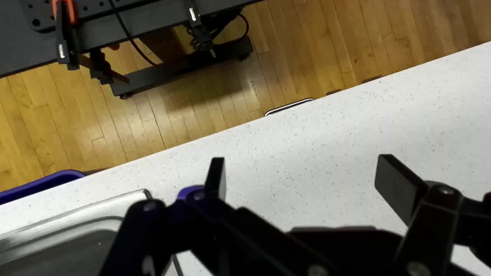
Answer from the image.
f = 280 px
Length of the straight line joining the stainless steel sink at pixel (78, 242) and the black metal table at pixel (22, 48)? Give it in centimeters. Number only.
30.1
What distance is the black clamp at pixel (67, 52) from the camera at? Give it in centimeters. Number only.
41.3
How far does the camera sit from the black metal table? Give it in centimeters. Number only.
42.3
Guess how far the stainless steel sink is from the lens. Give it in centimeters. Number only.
41.4
